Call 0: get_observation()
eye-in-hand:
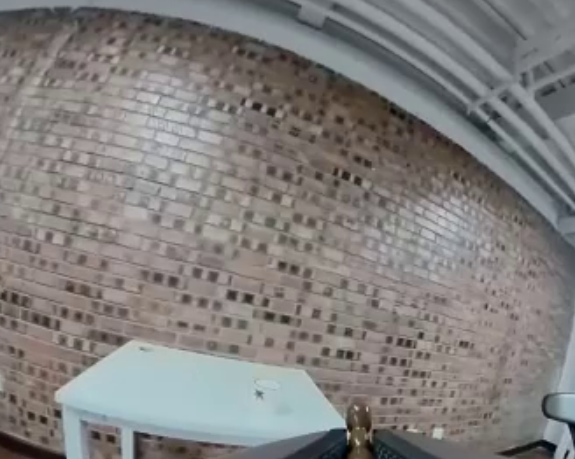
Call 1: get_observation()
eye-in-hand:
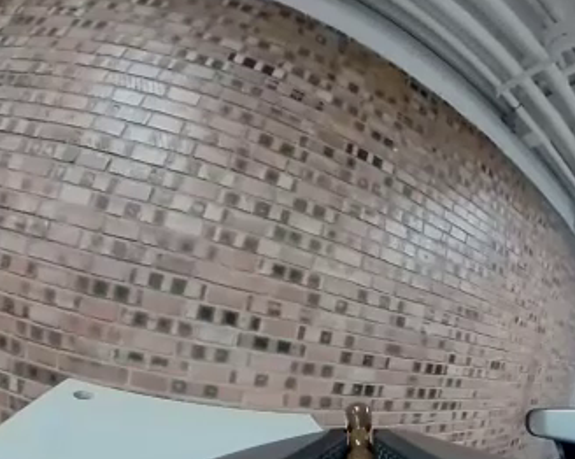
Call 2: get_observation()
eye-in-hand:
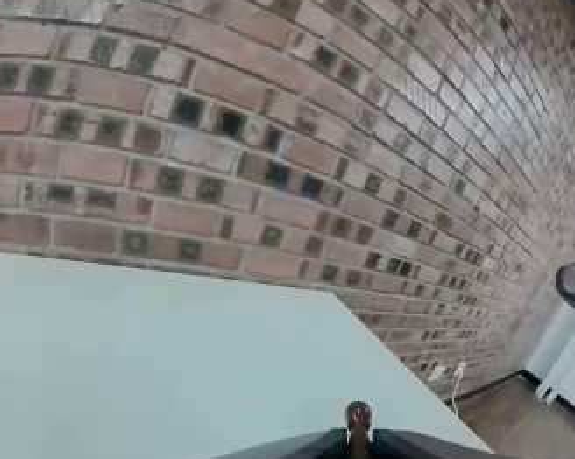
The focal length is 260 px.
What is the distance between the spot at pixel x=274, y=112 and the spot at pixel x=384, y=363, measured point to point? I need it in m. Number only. 0.49
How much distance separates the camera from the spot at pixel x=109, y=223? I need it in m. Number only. 0.45
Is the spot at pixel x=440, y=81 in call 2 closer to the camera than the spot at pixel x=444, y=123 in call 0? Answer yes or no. Yes
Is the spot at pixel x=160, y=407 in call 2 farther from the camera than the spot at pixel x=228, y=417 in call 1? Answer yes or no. No
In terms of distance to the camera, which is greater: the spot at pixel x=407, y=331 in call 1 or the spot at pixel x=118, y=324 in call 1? spot at pixel x=407, y=331 in call 1
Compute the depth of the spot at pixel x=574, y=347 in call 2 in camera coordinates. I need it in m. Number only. 1.41
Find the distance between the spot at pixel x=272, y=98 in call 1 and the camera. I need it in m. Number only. 1.00
